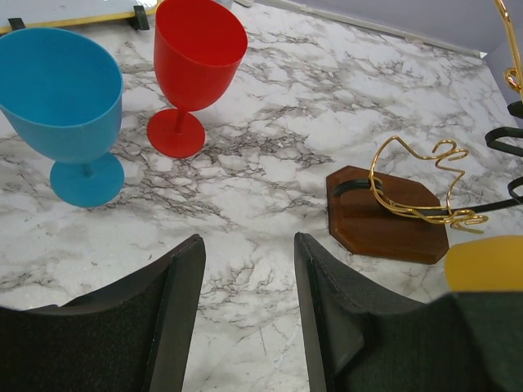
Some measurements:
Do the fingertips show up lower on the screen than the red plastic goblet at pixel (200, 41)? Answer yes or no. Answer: Yes.
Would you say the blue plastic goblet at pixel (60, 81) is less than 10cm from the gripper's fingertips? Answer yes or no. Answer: No.
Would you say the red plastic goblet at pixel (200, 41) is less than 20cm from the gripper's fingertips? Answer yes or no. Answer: No.
